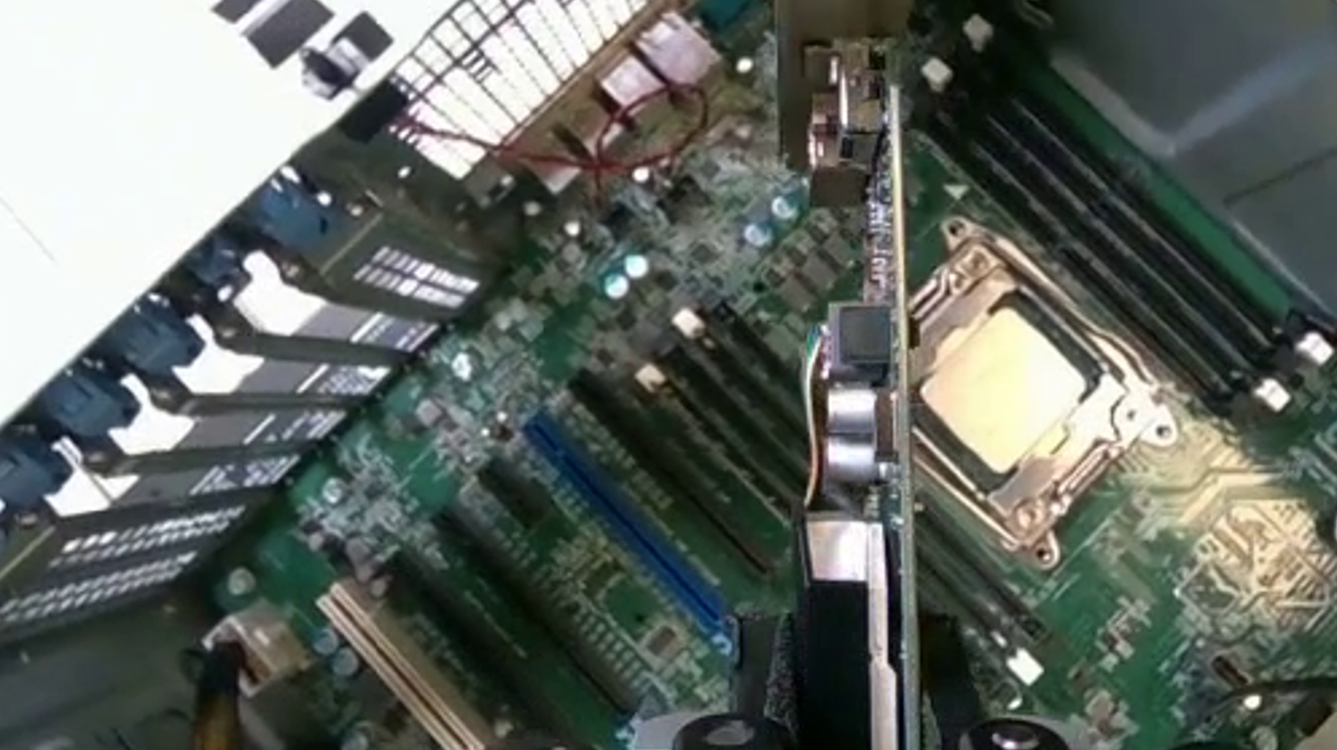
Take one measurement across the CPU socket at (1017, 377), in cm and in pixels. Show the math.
Real span ≈ 7.3 cm
Edges: (931, 474), (1080, 308)
Span in pixels = √((1080 − 931)² + (474 − 308)²) = 223 px
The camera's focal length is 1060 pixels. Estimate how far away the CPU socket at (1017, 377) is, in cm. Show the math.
Distance from the camera = focal length × real span / span in pixels = 1060 × 7.3 / 223 = 34.7 cm
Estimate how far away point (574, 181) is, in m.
0.349
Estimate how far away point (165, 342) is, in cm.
23.4
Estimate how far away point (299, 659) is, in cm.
33.5
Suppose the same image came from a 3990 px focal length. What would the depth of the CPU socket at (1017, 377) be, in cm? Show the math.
Distance from the camera = focal length × real span / span in pixels = 3990 × 7.3 / 223 = 130.6 cm
